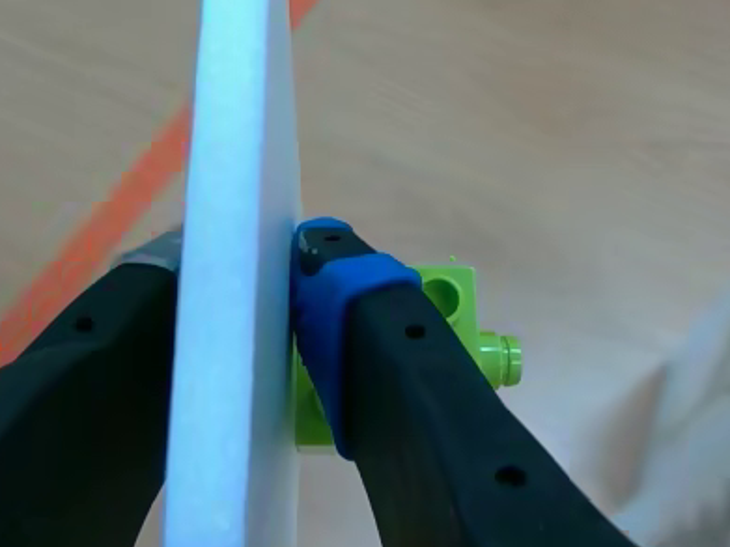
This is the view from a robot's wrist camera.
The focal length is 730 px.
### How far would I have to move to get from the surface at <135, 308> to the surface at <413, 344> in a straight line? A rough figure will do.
Approximately 0.04 m

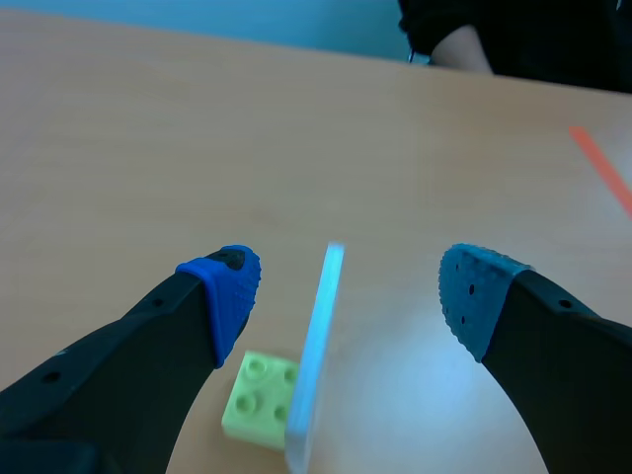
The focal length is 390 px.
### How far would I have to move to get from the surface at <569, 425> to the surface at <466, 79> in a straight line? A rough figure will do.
Approximately 0.44 m

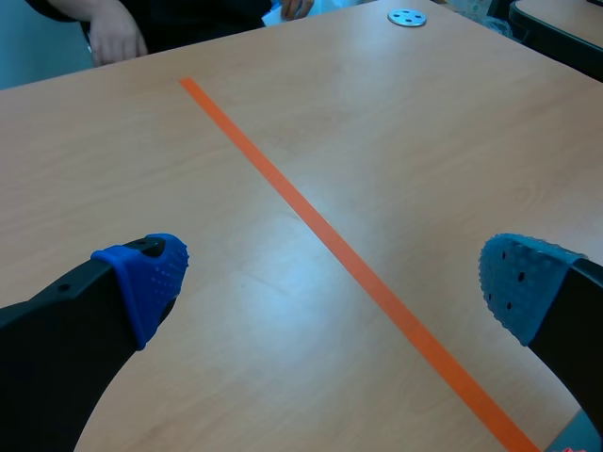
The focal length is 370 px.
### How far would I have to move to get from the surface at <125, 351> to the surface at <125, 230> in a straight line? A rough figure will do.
Approximately 0.31 m

